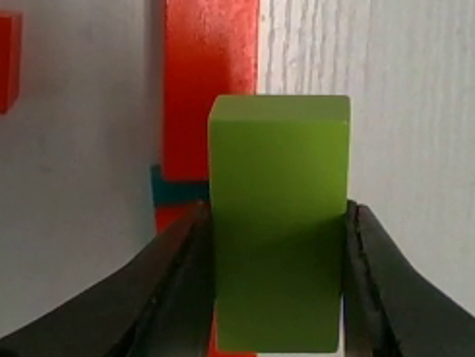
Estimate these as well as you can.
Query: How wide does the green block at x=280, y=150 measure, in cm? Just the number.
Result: 2.4
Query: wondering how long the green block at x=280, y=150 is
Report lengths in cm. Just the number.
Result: 5.0
